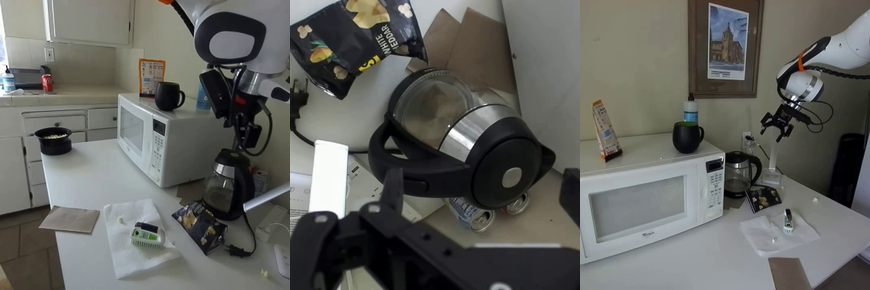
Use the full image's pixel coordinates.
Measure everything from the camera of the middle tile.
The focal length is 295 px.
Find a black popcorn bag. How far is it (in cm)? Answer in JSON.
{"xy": [358, 44], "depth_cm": 36.2}
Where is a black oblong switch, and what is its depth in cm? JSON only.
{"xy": [416, 186], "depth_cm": 31.5}
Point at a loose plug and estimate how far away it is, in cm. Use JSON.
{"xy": [296, 98], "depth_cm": 39.6}
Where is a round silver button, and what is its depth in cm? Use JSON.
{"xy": [512, 177], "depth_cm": 33.4}
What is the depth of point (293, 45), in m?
0.356
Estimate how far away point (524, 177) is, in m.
0.343
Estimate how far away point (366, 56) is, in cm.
36.1
